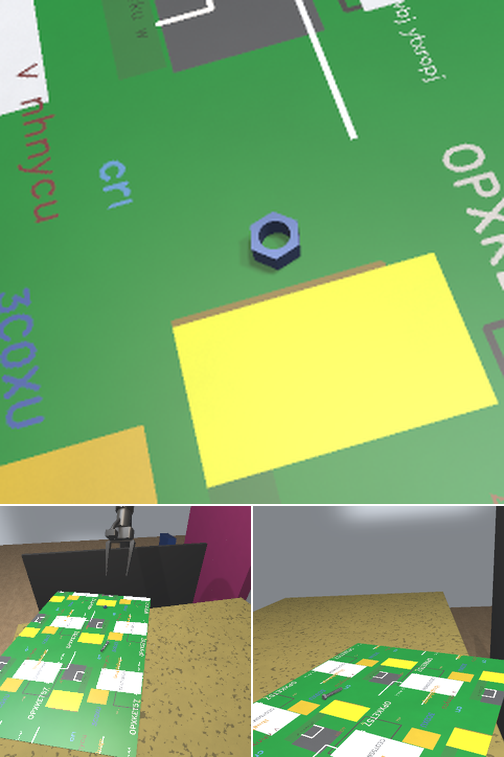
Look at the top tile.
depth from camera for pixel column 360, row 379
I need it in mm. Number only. 222
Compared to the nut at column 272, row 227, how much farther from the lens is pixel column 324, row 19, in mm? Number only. 38
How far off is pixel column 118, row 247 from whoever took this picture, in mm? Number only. 249
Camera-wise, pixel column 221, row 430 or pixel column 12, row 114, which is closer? pixel column 221, row 430
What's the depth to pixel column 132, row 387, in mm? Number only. 229
